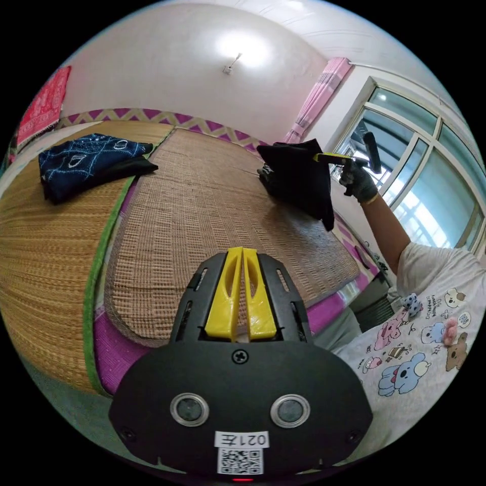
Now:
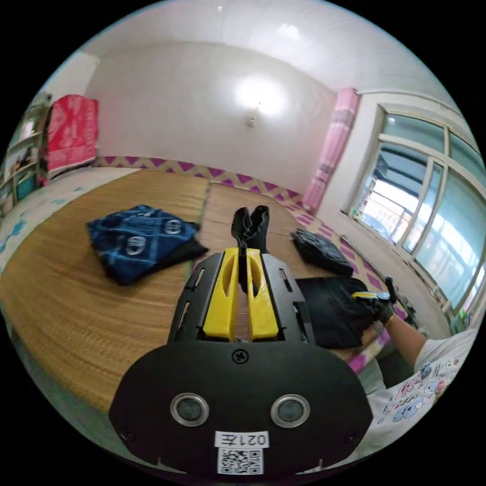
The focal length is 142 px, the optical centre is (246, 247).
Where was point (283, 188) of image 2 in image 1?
[255, 138]
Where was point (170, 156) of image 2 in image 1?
[135, 104]
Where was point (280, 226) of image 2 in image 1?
[247, 165]
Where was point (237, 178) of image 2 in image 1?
[206, 125]
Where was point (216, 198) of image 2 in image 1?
[179, 138]
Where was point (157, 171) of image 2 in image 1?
[120, 121]
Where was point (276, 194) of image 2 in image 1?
[247, 144]
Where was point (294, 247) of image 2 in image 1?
[260, 182]
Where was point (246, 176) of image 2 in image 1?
[216, 124]
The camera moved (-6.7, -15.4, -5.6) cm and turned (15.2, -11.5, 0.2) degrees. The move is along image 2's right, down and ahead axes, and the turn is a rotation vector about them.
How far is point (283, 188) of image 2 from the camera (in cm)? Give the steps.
In image 1: (255, 138)
Lens distortion: too large to triangulate
Depth by eye ≈ 201.4 cm
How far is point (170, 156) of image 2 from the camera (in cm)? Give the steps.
In image 1: (135, 104)
Lens distortion: too large to triangulate
Depth by eye ≈ 143.6 cm
